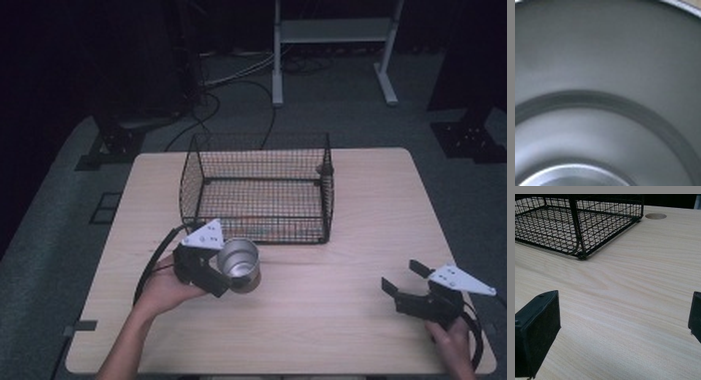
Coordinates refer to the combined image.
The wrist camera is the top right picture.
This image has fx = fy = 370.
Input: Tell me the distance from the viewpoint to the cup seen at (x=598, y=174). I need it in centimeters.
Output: 10.4 centimetres
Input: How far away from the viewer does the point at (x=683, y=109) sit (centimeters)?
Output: 9.2 centimetres
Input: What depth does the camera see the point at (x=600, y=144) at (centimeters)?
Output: 10.3 centimetres
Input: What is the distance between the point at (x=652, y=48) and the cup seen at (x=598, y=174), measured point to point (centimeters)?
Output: 3.9 centimetres
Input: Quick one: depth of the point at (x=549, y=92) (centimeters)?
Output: 9.4 centimetres
